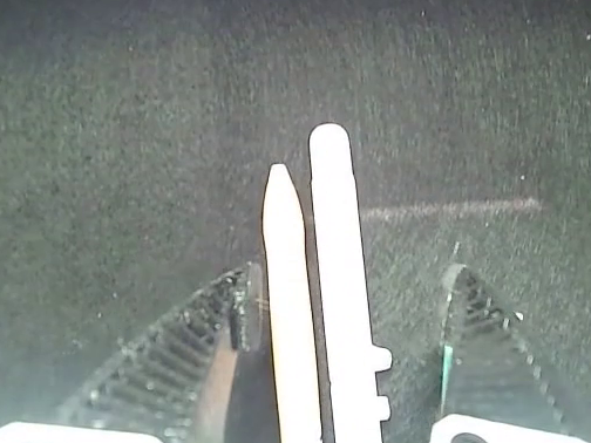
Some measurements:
> Tell me whether the spot at [312, 242] is closer to the camera than the spot at [462, 435].
no
> Compute the depth of the spot at [529, 285] in camera coordinates. [m]
0.155 m
> Are the camera and the spot at [266, 373] separated by more than 0.3 m?
no
> Estimate how far the spot at [529, 285] lies from the spot at [312, 242] in the physical scene. [m]
0.063 m
